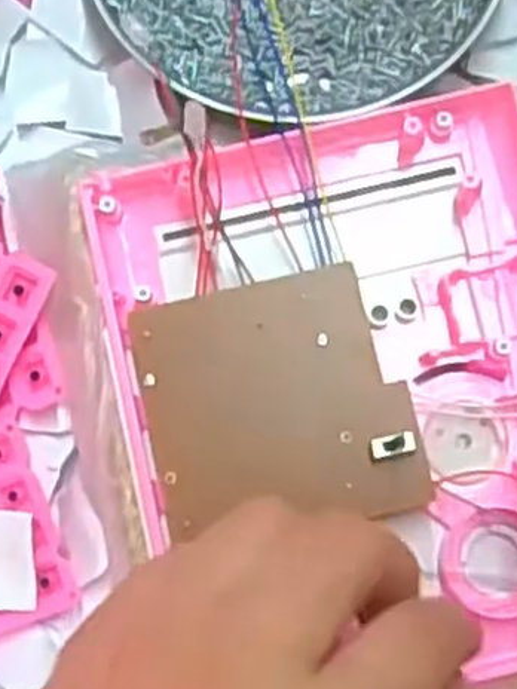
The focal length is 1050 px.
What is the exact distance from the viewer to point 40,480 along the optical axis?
32.6 centimetres

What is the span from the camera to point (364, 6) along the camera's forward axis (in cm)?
34.8

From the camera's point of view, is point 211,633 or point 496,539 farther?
point 496,539

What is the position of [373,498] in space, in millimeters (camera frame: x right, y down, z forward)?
(32, 43, 291)

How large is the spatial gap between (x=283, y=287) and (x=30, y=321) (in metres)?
0.078

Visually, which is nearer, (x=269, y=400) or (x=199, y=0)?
(x=269, y=400)

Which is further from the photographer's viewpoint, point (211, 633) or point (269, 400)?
point (269, 400)

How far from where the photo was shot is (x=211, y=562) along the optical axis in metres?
0.231

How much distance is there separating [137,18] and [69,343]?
0.113 m

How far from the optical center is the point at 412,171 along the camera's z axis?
317 millimetres

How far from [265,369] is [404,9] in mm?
133

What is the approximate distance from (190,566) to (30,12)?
0.695 feet

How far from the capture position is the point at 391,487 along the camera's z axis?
0.291 meters

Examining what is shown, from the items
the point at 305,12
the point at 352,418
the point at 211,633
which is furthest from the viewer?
the point at 305,12

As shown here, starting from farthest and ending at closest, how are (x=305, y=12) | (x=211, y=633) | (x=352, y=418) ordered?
(x=305, y=12) > (x=352, y=418) > (x=211, y=633)

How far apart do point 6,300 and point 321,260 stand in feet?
0.313

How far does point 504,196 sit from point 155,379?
0.383ft

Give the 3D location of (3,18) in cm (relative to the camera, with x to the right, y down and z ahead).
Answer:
(-8.5, -10.9, 35.3)

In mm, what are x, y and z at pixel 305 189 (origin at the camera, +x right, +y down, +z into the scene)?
(14, -45, 308)

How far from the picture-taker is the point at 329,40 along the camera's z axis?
0.350m

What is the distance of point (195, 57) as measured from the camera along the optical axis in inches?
13.74

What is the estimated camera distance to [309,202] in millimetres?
309

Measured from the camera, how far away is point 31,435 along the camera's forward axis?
0.332 meters
